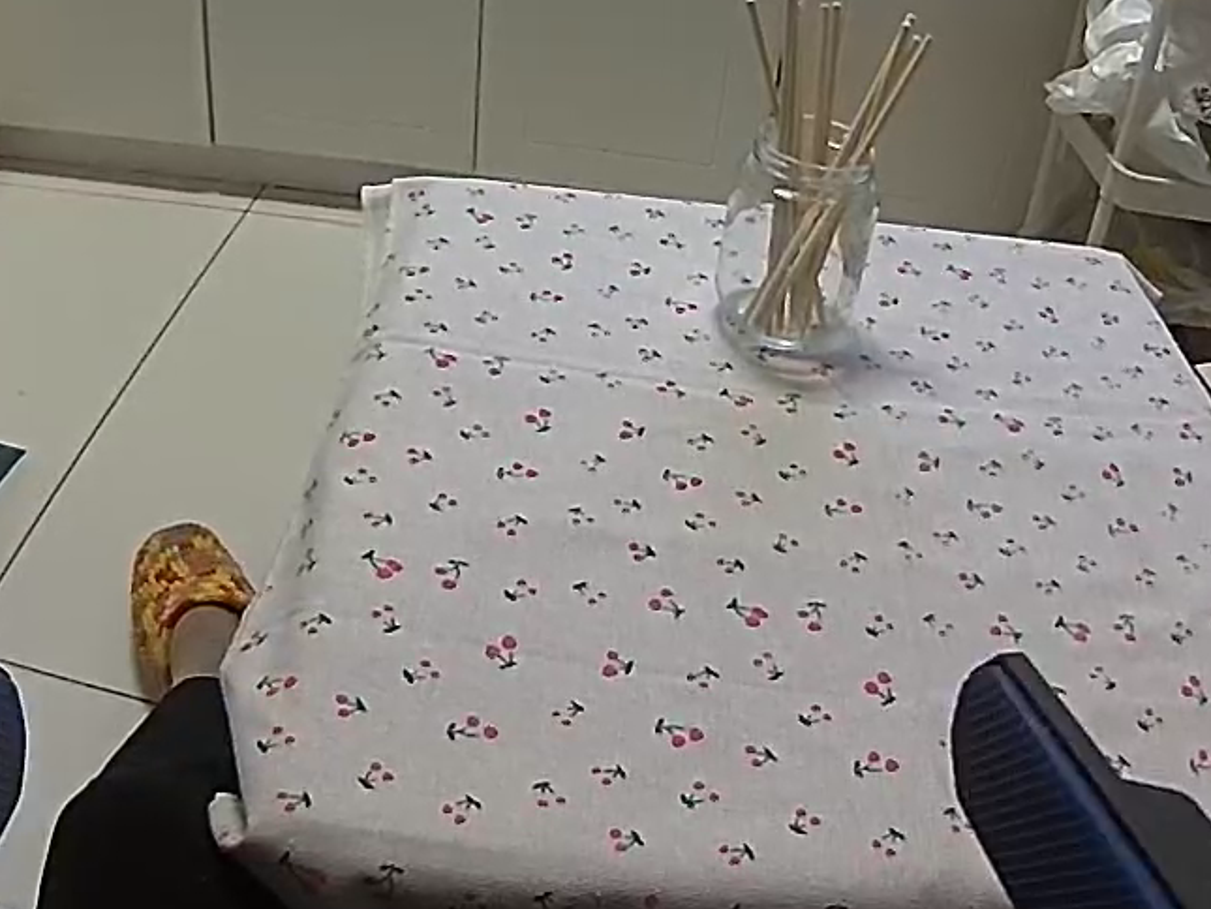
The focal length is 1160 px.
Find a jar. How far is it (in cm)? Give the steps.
Position in the image: (797, 233)
Edges: (721, 233), (867, 261)
Size in pixels = sqrt((867 - 721)^2 + (261 - 233)^2) = 149 px
Physical size ≈ 8.6 cm
Depth = focal length * physical size / size in pixels = 1160 * 8.6 / 149 = 67.0 cm
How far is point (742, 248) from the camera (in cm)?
66.0
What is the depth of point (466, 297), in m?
0.674
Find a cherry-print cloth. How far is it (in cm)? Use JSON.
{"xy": [599, 665], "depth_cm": 46.4}
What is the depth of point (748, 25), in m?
1.349
